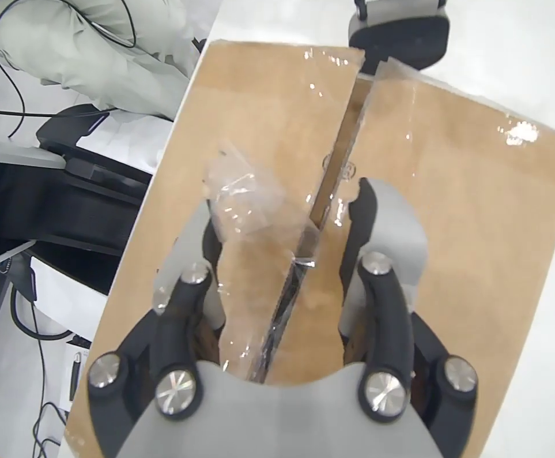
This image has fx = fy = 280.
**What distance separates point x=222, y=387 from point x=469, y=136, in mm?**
Looks like 156 mm.

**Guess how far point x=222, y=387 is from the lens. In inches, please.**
2.4 in, roughly.

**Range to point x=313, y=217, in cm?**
About 15.1 cm from the camera.

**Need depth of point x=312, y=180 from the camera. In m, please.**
0.150 m from the camera.

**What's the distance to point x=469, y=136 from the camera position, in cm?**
Maybe 13.3 cm.

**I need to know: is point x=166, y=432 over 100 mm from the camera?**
No

